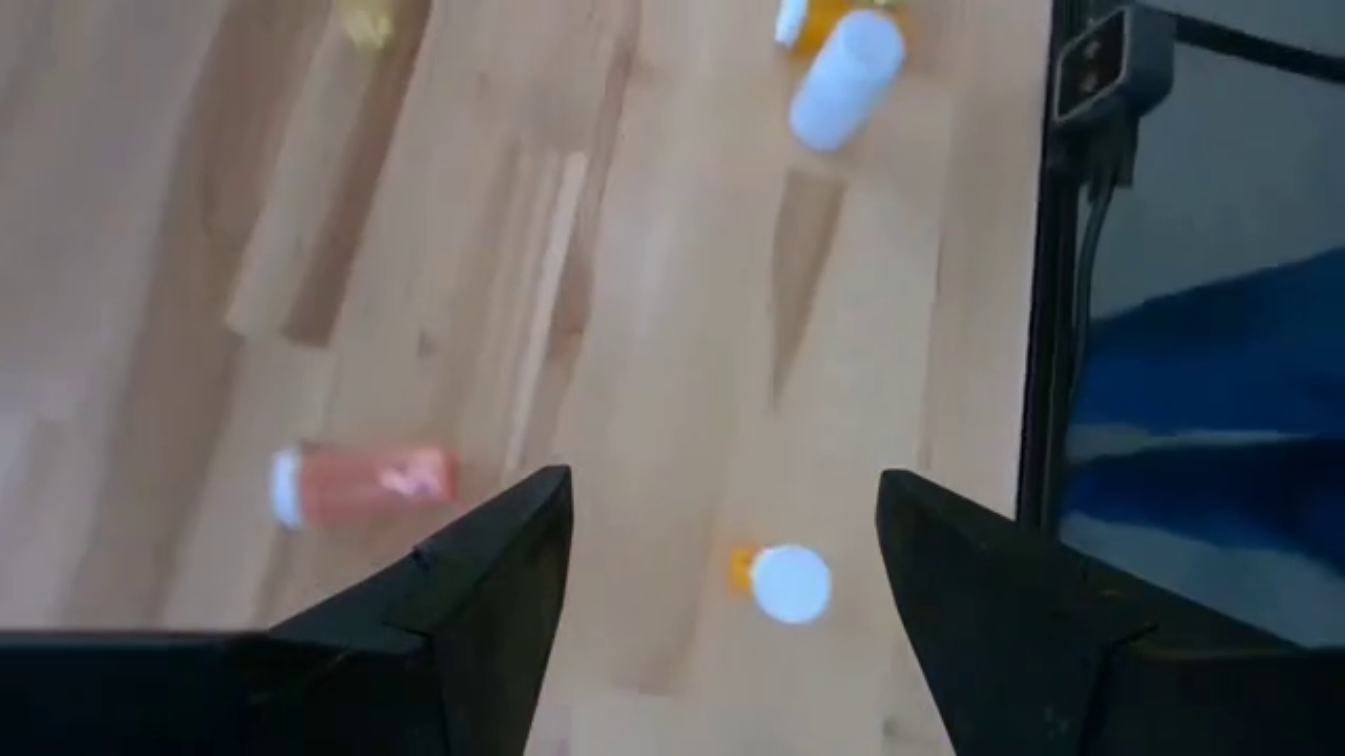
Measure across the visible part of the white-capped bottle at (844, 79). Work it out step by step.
Real size ≈ 3.5 cm
Endpoints: (813, 60), (880, 101)
Size in pixels = sqrt((880 - 813)^2 + (101 - 60)^2) = 79 px
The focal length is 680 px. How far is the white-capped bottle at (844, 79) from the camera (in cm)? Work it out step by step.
Distance from the camera = focal length * real size / size in pixels = 680 * 3.5 / 79 = 30.1 cm
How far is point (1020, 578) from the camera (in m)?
0.072
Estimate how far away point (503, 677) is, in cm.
7.3
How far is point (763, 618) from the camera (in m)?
0.301
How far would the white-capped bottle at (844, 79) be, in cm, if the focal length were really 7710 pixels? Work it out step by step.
Distance from the camera = focal length * real size / size in pixels = 7710 * 3.5 / 79 = 341.6 cm
